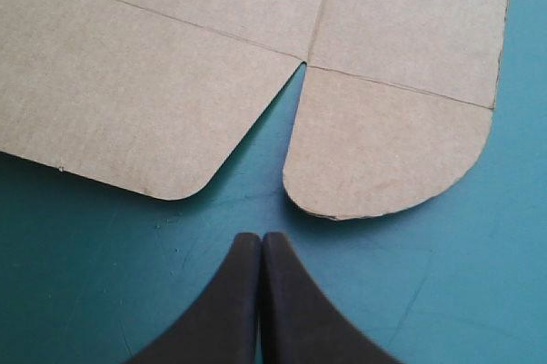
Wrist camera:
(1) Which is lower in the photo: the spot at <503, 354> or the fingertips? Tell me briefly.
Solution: The spot at <503, 354> is lower in the photo.
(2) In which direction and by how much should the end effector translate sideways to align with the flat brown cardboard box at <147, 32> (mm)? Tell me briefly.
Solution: Just about 60 mm left.
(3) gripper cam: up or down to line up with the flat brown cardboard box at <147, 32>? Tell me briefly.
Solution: Up.
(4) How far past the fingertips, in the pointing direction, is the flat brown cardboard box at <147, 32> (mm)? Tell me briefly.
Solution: 147 mm in the pointing direction.
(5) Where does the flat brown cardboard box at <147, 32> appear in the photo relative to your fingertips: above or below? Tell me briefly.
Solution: The flat brown cardboard box at <147, 32> appears above the fingertips in the photo.
